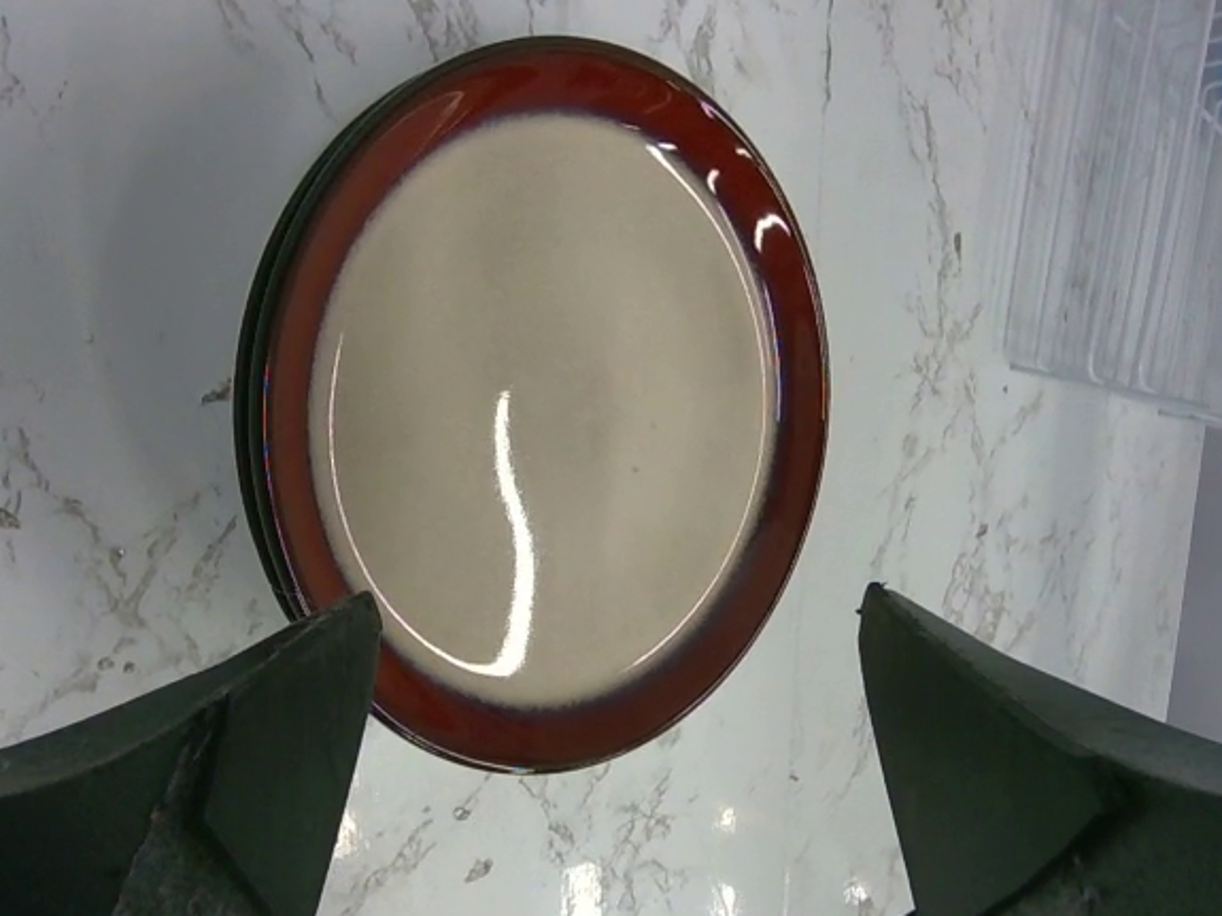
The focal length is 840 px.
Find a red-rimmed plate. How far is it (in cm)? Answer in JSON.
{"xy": [542, 394], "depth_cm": 25.1}
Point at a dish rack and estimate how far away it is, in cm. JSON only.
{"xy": [1148, 256], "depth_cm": 57.1}
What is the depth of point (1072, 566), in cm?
56.3
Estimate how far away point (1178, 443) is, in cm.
65.6
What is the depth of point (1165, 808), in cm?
6.3
